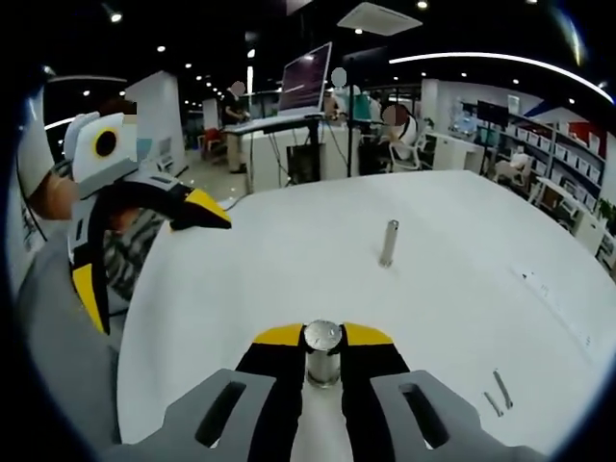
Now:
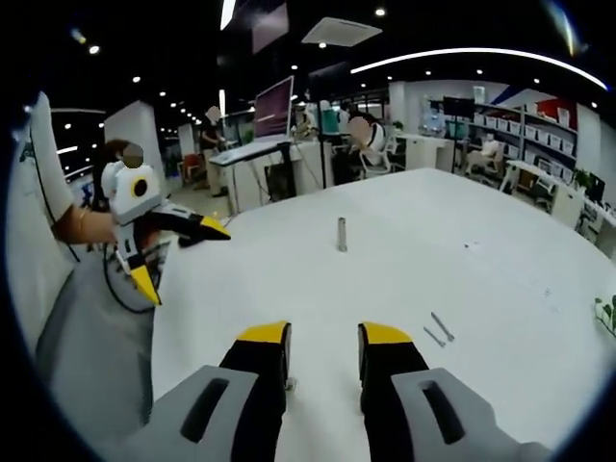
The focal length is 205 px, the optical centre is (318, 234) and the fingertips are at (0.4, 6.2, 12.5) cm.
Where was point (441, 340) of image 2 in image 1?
[500, 407]
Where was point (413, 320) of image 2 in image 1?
[475, 382]
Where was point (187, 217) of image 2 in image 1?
[169, 188]
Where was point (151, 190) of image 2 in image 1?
[122, 148]
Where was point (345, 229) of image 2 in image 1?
[394, 237]
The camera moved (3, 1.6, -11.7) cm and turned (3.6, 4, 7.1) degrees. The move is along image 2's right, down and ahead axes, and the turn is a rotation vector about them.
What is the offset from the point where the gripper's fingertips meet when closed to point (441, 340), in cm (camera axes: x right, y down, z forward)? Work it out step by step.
Same point in image 1: (500, 407)
Lens distortion: too large to triangulate
Depth ≈ 19.1 cm
Right of the camera ≈ 14.9 cm
Down from the camera ≈ 12.8 cm
From the fingertips = (right, down, depth) - fingertips = (14.9, 12.8, 19.1) - (0.4, 6.2, 12.5) = (14.5, 6.6, 6.6) cm
Between the fingers? no
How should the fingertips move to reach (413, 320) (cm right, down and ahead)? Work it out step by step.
Same point in image 1: (475, 382)
Lens distortion: too large to triangulate
Depth ≈ 22.7 cm
Right of the camera ≈ 12.2 cm
Down from the camera ≈ 11.0 cm
From the fingertips = (right, down, depth) - fingertips = (12.2, 11.0, 22.7) - (0.4, 6.2, 12.5) = (11.8, 4.8, 10.2) cm
Between the fingers? no
